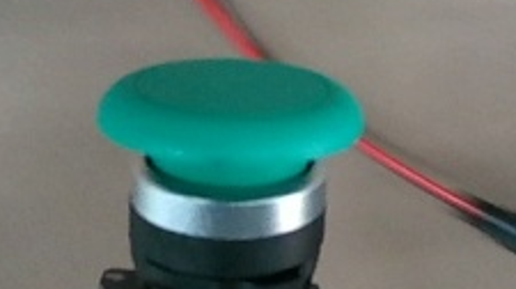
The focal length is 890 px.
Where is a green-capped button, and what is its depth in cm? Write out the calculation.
Pixel: (225, 127)
Edge pixels: (102, 129), (361, 129)
Apparent size = 361 - 102 = 259 px
Actual size ≈ 3.7 cm
Distance = focal length × actual size / apparent size = 890 × 3.7 / 259 = 12.7 cm
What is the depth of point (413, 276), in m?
0.229
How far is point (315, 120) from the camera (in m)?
0.125
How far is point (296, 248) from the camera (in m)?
0.125
